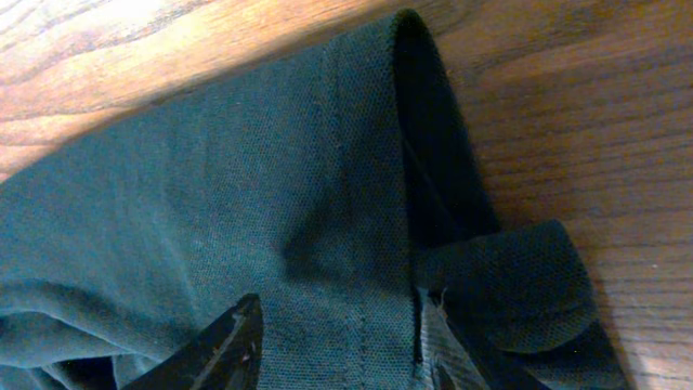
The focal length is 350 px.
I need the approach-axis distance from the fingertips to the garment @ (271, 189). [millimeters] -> 17mm along the approach axis.
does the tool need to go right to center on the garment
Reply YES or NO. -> NO
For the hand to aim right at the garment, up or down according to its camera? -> Up in the wrist-cam view.
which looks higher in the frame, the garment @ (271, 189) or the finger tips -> The garment @ (271, 189) is higher in the frame.
